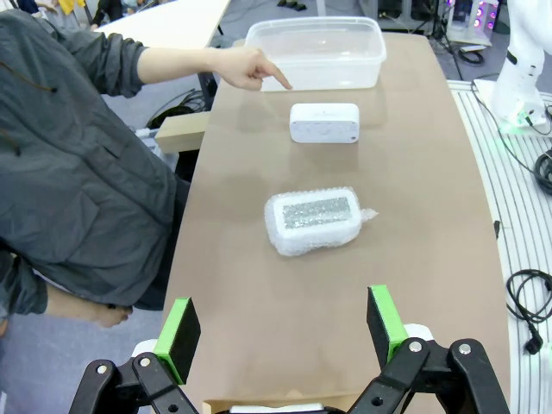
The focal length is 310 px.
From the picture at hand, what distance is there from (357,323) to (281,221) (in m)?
0.200

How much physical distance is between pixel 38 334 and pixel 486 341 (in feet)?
7.619

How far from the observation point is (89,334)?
1499 millimetres

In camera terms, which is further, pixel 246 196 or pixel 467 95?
pixel 467 95

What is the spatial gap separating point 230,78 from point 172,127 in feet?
4.290

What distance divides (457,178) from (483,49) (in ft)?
8.100

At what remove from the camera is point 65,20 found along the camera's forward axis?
2399mm

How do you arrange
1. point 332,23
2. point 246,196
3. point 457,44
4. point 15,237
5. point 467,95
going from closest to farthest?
point 15,237 < point 246,196 < point 332,23 < point 467,95 < point 457,44

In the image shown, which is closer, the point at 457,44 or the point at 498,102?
the point at 498,102

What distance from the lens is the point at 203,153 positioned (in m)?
0.669

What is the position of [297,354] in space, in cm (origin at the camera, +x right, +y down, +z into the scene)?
(3.0, 22.0, 44.9)

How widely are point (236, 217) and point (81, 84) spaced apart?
0.396 m

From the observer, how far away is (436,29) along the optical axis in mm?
2022

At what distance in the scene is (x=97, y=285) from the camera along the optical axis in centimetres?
58.2

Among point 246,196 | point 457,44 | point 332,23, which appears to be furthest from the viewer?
point 457,44

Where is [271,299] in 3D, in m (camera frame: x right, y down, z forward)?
(-0.012, 0.142, 0.497)

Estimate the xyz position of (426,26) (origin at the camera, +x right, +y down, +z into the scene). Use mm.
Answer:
(1226, -1539, 2073)

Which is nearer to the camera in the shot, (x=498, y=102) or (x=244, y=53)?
(x=244, y=53)

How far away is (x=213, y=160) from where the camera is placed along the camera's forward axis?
653 mm

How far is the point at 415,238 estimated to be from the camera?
19.94 inches

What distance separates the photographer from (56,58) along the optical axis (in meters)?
0.411

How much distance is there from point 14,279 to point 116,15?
4.139 m

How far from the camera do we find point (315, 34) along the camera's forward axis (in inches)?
29.06
